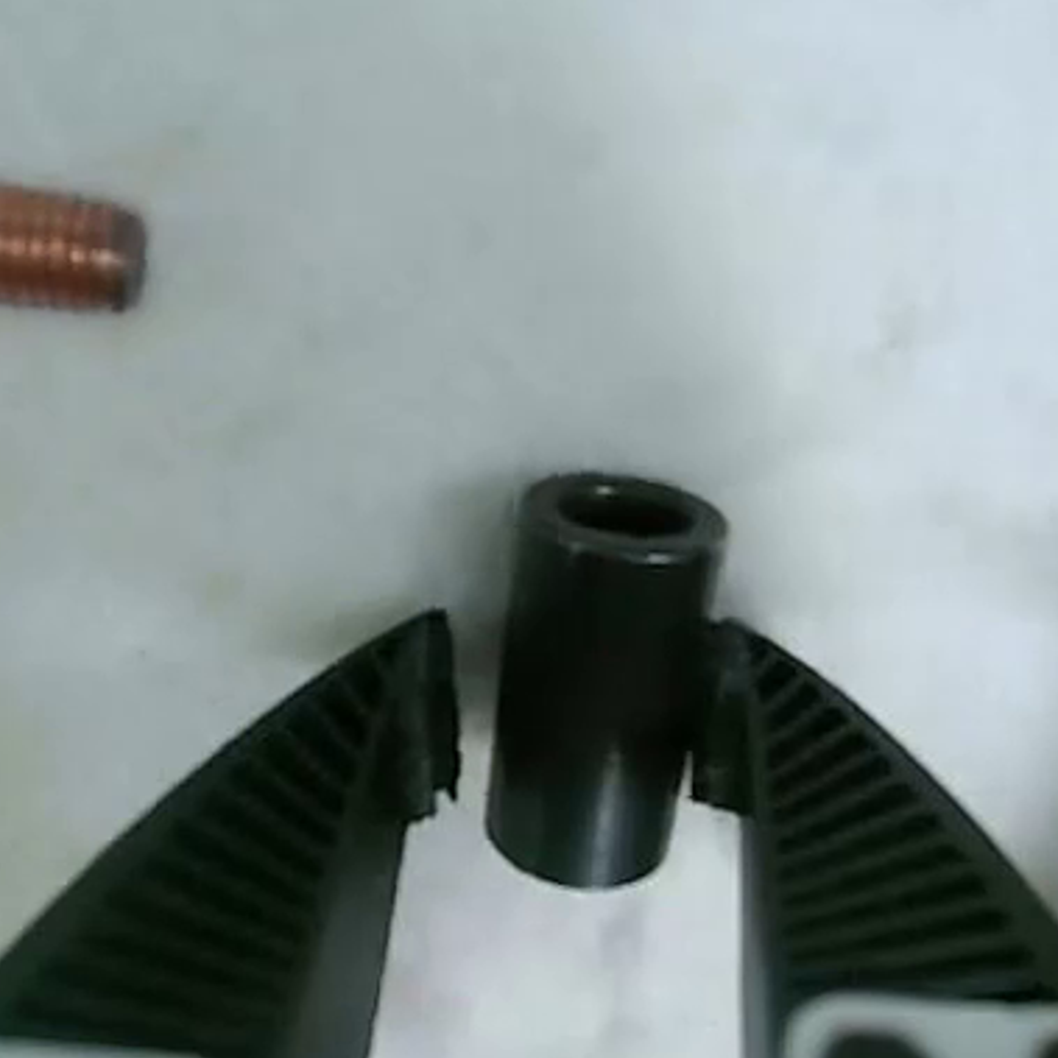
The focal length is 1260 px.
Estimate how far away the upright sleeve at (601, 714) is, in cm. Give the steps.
True size ≈ 4.3 cm
Opposite edges: (585, 889), (624, 475)
Size in the image = √((624 − 585)² + (889 − 475)²) = 416 px
Depth = focal length × true size / size in the image = 1260 × 4.3 / 416 = 13.0 cm
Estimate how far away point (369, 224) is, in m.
0.123
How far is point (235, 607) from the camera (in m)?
0.138
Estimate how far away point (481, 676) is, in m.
0.142
